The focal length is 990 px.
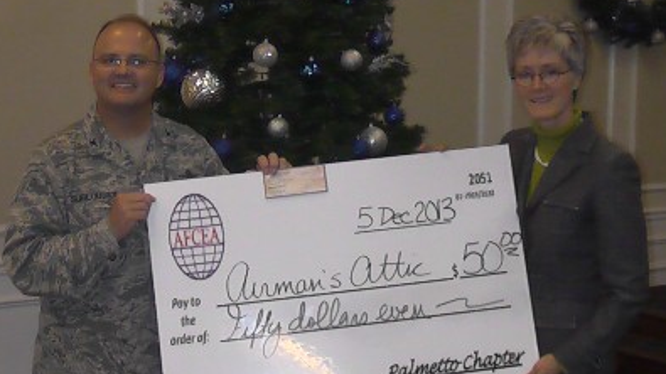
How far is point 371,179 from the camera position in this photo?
2.23m

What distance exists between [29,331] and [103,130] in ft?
6.55

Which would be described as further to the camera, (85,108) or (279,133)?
(85,108)

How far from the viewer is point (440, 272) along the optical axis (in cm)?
220

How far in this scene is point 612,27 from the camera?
570cm

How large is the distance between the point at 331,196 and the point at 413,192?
0.19 m

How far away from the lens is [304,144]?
2749 millimetres

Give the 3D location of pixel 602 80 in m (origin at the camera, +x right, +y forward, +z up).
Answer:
(1.60, 5.90, 0.63)

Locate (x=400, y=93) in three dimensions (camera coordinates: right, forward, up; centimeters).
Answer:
(20, 288, 27)

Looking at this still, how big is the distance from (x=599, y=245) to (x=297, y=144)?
106 cm

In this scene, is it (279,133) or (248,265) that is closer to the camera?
(248,265)

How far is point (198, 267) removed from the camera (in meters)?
2.12

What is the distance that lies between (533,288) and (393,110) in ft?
3.09

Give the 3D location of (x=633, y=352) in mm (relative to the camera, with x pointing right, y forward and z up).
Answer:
(1441, 4750, -797)

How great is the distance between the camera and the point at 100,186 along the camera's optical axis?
78.8 inches

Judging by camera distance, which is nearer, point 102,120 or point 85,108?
point 102,120

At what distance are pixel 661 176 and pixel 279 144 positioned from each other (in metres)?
4.12

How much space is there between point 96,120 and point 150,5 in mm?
2080

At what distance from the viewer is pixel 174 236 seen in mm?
2088

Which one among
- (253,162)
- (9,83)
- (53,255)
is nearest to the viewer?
(53,255)

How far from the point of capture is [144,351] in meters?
2.03

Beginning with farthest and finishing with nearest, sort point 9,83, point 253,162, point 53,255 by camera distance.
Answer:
point 9,83 → point 253,162 → point 53,255

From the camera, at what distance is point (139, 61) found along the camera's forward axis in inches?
78.2
